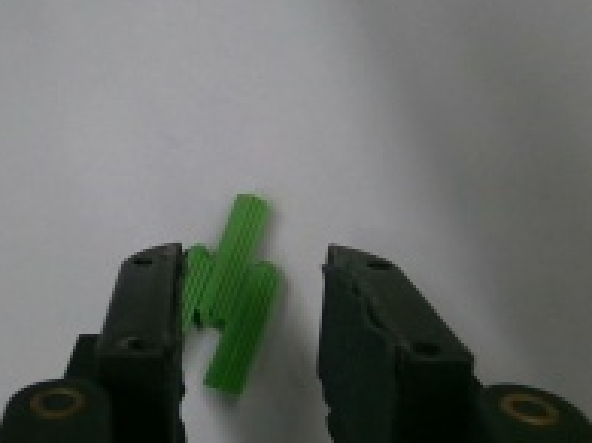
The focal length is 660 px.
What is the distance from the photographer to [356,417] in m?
0.084

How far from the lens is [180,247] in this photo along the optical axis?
0.400 ft

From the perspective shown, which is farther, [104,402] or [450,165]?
[450,165]

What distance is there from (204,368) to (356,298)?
46 mm

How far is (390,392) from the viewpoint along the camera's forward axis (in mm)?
74

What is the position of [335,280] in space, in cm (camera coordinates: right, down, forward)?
(0.5, 0.9, 9.6)

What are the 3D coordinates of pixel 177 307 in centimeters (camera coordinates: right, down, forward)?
(-1.6, 1.1, 8.4)

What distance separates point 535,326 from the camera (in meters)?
0.126

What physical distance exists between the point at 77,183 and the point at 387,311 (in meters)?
0.076

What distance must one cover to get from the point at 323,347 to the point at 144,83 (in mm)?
65

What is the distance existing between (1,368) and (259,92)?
76 millimetres

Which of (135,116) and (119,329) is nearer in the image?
(119,329)

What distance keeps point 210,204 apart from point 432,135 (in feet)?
0.148

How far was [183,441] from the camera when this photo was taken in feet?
0.379

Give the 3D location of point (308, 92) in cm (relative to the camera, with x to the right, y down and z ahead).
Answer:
(0.2, -2.6, 13.7)

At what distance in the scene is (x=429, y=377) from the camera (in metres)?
0.072

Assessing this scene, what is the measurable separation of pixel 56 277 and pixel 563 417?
0.303 feet

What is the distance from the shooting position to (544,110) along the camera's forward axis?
0.137 metres

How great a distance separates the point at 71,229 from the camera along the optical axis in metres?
0.128

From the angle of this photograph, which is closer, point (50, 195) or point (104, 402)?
point (104, 402)

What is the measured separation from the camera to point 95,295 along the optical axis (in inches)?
4.90
